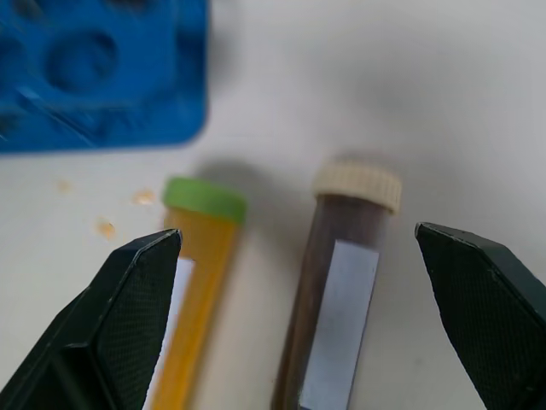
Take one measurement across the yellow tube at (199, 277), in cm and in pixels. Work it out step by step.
Actual size ≈ 7.6 cm
Edges: (194, 382), (205, 182)
Apparent size = sqrt((205 - 194)^2 + (382 - 182)^2) = 200 px
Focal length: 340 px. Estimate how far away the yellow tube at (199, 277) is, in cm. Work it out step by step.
Distance = focal length * actual size / apparent size = 340 * 7.6 / 200 = 12.9 cm
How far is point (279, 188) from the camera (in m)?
0.145
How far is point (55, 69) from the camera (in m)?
0.117
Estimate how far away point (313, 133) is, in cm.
14.9
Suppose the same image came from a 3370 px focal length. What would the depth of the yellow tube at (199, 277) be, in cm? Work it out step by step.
Distance = focal length * actual size / apparent size = 3370 * 7.6 / 200 = 128.1 cm
